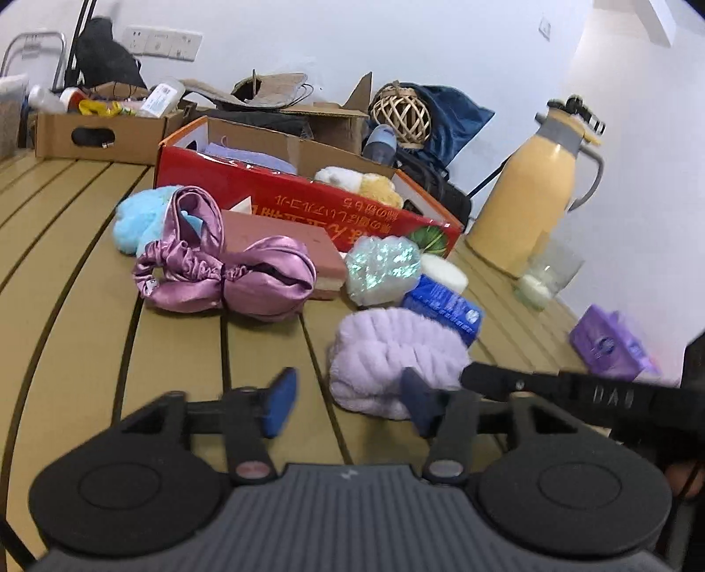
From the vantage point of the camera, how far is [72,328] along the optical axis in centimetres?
14.2

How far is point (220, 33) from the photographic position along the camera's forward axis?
0.670m

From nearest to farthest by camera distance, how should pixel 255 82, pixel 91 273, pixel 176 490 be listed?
pixel 176 490, pixel 91 273, pixel 255 82

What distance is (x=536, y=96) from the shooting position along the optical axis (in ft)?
3.472

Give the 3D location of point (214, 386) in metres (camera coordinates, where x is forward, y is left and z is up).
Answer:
(0.160, 0.072, -0.049)

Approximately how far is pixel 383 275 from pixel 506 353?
161 mm

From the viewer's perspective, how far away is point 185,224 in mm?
188

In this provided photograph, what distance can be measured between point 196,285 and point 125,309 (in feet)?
0.180

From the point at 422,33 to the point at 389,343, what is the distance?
1116mm

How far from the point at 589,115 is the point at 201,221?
129.7 cm

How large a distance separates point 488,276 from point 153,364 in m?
0.467

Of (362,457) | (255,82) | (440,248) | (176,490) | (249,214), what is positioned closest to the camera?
(176,490)

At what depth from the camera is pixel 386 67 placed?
87.6cm

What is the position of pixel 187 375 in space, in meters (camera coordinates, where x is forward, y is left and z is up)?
(0.157, 0.088, -0.044)

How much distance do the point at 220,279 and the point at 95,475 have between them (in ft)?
0.483

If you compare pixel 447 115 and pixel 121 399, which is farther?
pixel 447 115

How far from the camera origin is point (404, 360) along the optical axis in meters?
0.173

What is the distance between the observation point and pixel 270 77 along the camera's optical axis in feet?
2.052

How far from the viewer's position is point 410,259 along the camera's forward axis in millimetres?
266

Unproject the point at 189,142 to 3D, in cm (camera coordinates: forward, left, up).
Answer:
(32.0, 18.7, 17.5)

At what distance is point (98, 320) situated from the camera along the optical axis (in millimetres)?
156

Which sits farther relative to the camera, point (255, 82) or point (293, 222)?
point (255, 82)

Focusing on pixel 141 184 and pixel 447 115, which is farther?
pixel 447 115
